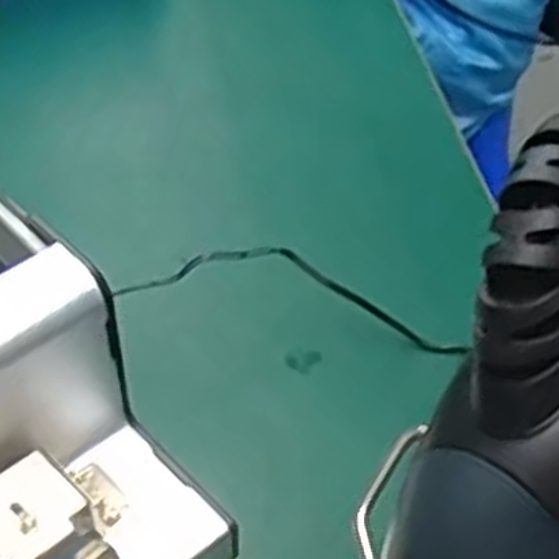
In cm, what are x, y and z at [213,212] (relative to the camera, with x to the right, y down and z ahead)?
(-3.5, -3.5, 53.8)

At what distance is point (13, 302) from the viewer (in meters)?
0.291

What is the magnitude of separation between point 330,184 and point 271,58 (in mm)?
117

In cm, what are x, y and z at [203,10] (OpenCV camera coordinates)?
(-4.9, -17.1, 67.3)

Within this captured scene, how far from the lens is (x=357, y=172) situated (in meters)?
0.565

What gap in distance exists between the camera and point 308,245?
52.4cm

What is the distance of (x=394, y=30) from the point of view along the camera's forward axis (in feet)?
2.102

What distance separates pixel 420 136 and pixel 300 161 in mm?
68

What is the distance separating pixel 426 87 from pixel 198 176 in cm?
14.4

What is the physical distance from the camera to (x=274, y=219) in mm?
538

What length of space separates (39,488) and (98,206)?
0.843 feet

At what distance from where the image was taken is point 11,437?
31.3 cm

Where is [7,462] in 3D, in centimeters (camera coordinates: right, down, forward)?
(-8.6, 5.7, 31.5)

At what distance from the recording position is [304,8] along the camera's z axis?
67.0 cm

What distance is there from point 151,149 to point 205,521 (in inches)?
11.98

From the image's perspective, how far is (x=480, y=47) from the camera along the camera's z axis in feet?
3.224

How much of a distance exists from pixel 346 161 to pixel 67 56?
18.9 cm

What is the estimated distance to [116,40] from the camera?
64.9 centimetres
